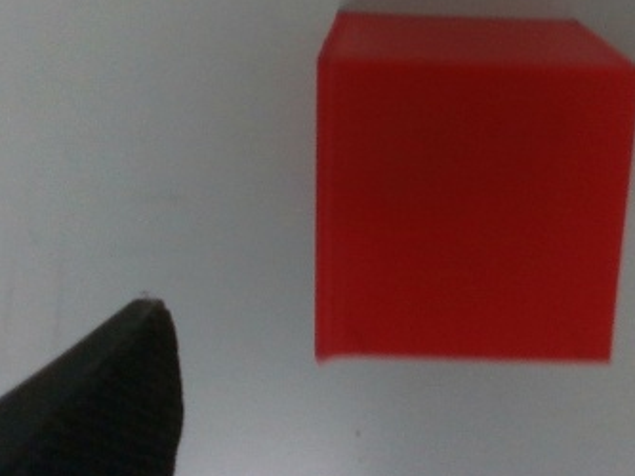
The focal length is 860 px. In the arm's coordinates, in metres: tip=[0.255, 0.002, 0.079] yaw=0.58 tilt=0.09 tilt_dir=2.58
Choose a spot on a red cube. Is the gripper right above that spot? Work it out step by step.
Red cube: pixel (473, 189)
Going straight down, the gripper lands at: (441, 291)
Offset right in the image ≈ 0.005 m
Offset up in the image ≈ 0.018 m
Image right, in the arm's axes = (cos(yaw), sin(yaw)) = (cos(0.58), sin(0.58)) = (0.836, 0.548)
Image up, in the arm's axes = (-sin(yaw), cos(yaw)) = (-0.548, 0.836)
Move = offset right * image right + offset up * image up = 0.005 * (0.836, 0.548) + 0.018 * (-0.548, 0.836) = (-0.006, 0.018) m
New position = tip + move = (0.255, 0.002) + (-0.006, 0.018) = (0.249, 0.020) m
Length of the move = sqrt((-0.006)^2 + 0.018^2) = 0.019 m
Lined up (within 0.02 m)? 0.019 < 0.02, so yes
